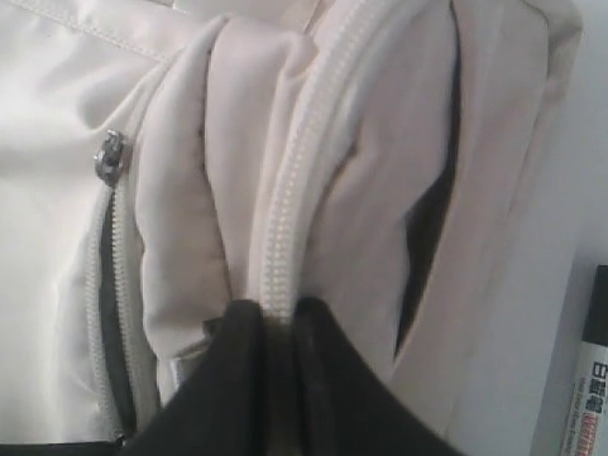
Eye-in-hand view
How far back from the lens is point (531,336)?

I'd estimate 28.9 cm.

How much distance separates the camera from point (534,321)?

It's 29.0 cm away.

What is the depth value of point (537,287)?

Close to 29.3 cm.

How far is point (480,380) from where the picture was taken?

It's 28.9 cm away.

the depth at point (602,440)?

Point (602,440) sits about 27.7 cm away.

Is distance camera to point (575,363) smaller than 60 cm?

Yes.

